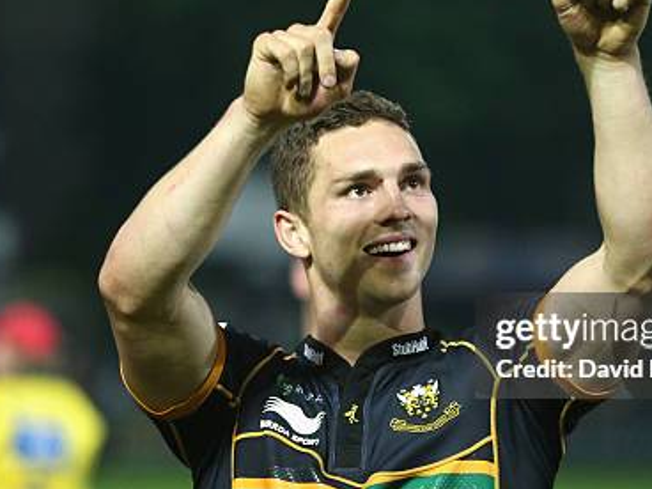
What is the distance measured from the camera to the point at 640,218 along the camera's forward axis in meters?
4.31

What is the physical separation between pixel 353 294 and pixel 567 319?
502 mm

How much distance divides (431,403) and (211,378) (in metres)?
0.46

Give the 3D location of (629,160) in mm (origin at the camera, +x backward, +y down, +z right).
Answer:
(-4310, -162, 584)

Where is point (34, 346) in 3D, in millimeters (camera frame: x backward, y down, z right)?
(-10981, 495, -1417)

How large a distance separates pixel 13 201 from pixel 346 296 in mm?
58178

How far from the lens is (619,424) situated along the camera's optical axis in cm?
3676

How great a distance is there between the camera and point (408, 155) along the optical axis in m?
4.61

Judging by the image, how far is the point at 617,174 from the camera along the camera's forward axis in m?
4.31

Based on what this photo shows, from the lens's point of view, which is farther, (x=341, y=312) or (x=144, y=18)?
(x=144, y=18)

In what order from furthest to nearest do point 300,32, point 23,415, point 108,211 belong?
1. point 108,211
2. point 23,415
3. point 300,32

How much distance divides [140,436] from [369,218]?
31.5 m

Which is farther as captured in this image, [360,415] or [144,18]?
[144,18]

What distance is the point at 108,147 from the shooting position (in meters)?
60.2

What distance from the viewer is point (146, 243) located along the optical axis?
4455 mm

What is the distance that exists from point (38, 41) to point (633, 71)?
2391 inches

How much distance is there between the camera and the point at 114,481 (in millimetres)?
32081

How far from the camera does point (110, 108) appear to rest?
60.9 meters

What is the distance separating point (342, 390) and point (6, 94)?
60.8 metres

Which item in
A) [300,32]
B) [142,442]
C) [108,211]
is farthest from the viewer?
[108,211]

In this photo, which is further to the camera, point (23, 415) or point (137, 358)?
point (23, 415)

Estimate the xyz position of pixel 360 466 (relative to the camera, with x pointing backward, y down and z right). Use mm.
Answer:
(-4608, 455, 71)

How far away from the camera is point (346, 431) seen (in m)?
4.67
